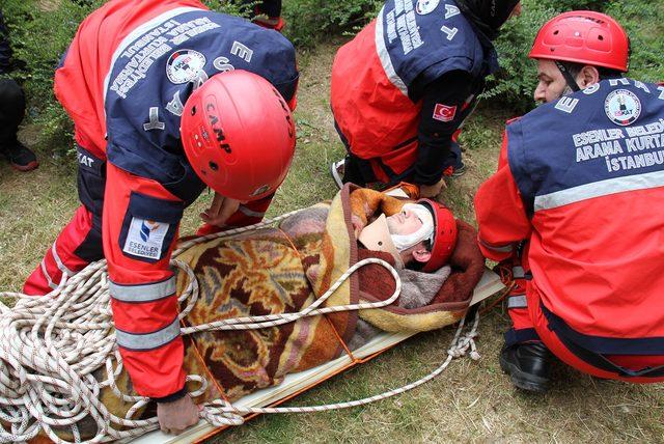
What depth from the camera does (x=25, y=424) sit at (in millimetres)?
2422

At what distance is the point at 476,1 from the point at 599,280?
180 cm

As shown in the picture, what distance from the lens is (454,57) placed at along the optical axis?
3.19m

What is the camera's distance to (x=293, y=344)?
2.82 metres

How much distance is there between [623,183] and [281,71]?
1576 mm

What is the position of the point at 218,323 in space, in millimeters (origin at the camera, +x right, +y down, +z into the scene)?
(-569, 507, 2699)

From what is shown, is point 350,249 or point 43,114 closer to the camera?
point 350,249

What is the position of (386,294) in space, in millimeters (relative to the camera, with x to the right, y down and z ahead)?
(298, 395, 2949)

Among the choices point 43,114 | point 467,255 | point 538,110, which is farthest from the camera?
point 43,114

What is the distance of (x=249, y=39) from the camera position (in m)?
2.30

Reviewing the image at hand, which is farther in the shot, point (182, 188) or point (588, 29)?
point (588, 29)

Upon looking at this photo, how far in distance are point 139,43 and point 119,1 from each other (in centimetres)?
61

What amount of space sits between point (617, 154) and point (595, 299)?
648 millimetres

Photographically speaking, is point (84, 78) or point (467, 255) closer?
point (84, 78)

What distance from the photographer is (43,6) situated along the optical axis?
575 centimetres

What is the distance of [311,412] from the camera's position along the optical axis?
288 cm

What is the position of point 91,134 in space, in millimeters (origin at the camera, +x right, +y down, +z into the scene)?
(-1149, -420, 2578)

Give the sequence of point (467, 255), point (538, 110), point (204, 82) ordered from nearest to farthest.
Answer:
point (204, 82) < point (538, 110) < point (467, 255)

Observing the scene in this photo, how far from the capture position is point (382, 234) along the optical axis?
10.3 ft

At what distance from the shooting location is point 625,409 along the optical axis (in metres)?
2.94

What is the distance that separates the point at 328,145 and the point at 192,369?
2603mm

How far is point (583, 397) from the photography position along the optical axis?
2.98 metres

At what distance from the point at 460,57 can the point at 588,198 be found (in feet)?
4.12
